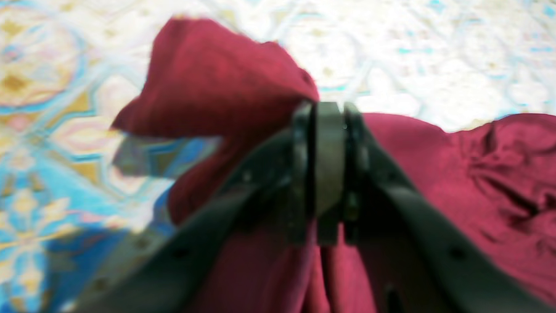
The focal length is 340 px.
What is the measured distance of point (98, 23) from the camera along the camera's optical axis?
292mm

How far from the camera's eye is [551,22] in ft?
1.502

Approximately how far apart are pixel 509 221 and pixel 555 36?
34.0cm

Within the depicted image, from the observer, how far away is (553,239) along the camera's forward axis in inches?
12.92

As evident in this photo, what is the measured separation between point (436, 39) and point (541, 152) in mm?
183

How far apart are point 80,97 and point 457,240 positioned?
0.940 feet

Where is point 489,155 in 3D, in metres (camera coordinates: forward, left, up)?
(0.335, -0.229, 0.000)

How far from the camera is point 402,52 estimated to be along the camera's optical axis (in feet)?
1.188

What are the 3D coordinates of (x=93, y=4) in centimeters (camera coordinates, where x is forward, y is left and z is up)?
(29.5, 15.0, 12.5)

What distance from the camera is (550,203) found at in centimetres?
33.7

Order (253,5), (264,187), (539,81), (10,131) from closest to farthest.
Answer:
(264,187) → (10,131) → (253,5) → (539,81)

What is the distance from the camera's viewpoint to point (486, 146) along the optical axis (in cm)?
34.4

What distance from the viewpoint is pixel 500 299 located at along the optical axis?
0.050m

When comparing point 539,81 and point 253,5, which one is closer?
point 253,5

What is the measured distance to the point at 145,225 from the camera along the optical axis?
0.262 m

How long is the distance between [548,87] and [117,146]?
1.750 feet

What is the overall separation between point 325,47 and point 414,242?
11.90 inches

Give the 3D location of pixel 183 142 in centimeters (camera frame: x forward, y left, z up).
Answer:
(28.0, 7.3, 1.2)

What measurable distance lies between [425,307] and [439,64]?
0.379 metres

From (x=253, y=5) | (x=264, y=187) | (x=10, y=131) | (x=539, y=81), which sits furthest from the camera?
(x=539, y=81)

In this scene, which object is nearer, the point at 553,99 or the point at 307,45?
the point at 307,45

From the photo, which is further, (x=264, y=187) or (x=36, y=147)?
(x=36, y=147)

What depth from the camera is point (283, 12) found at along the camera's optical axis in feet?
1.092
